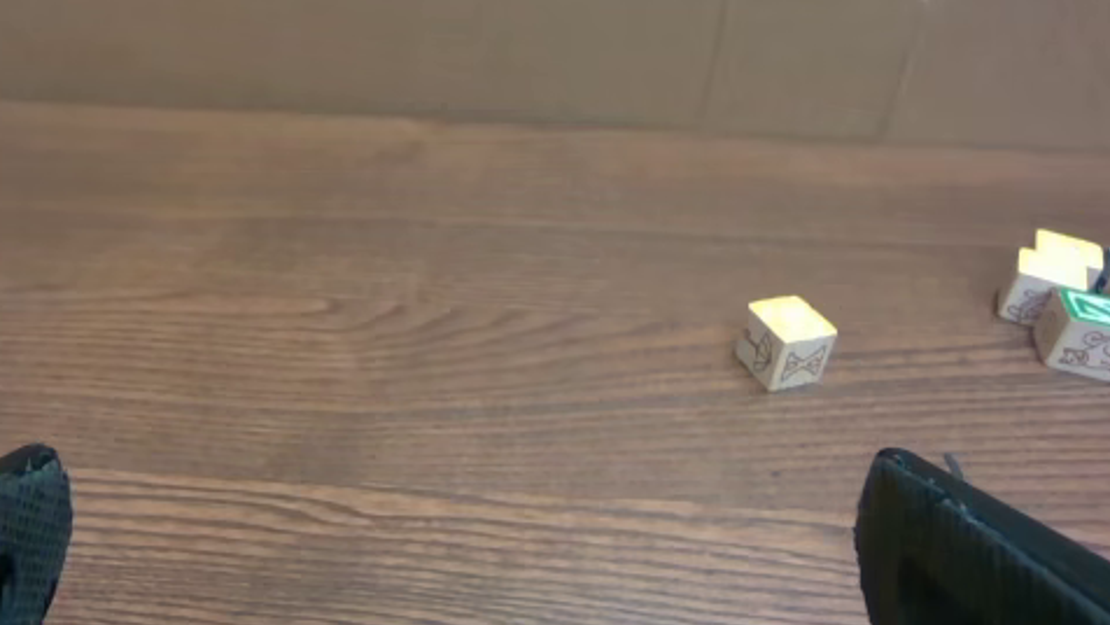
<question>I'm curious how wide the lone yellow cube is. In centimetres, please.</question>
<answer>3.8 centimeters.</answer>
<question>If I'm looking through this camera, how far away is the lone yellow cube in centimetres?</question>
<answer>33.1 centimeters.</answer>
